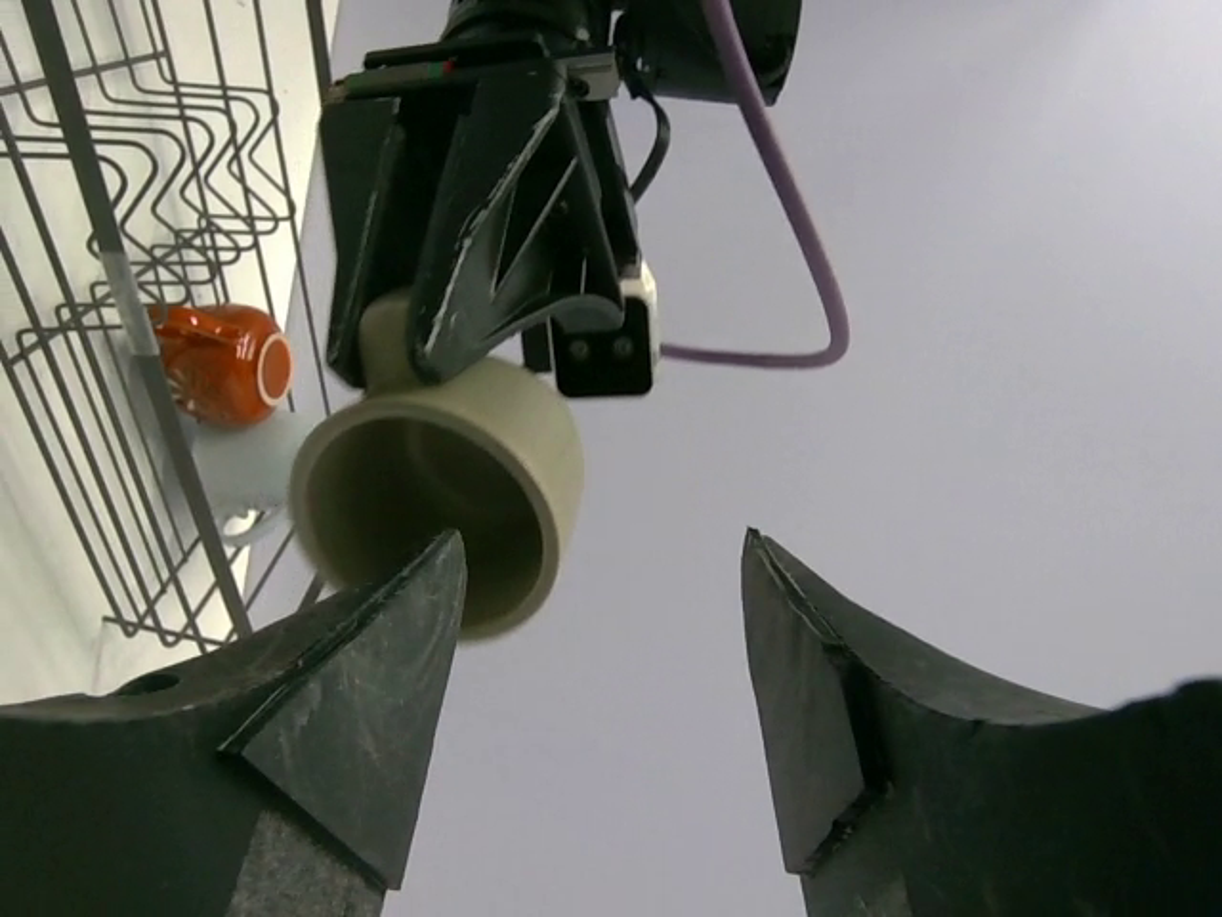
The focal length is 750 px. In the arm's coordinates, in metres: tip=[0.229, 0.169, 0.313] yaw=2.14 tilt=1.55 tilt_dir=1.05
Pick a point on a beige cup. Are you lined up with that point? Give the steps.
Beige cup: pixel (449, 488)
Where the gripper would land if lowered vertically: left of the picture
Offset right in the picture: about -0.017 m (measured in the arm's xy plane; from this camera angle, the point appears right of the landing spot)
Offset up in the picture: about -0.059 m
Picture right, in the arm's axes = (cos(yaw), sin(yaw)) = (cos(2.14), sin(2.14)) = (-0.539, 0.842)
Picture up, in the arm's axes = (-sin(yaw), cos(yaw)) = (-0.842, -0.539)
Move = offset right * picture right + offset up * picture up = -0.017 * (-0.539, 0.842) + (-0.059) * (-0.842, -0.539) = (0.059, 0.017) m
Goal = tip + move = (0.229, 0.169) + (0.059, 0.017) = (0.288, 0.186) m
Distance to move = sqrt(0.059^2 + 0.017^2) = 0.061 m
Lined up (within 0.02 m)? 0.061 >= 0.02, so no
